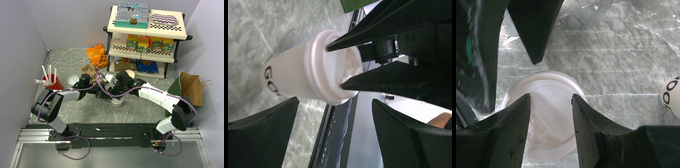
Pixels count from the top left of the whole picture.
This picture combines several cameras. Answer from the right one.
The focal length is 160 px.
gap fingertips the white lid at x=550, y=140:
1.7 in
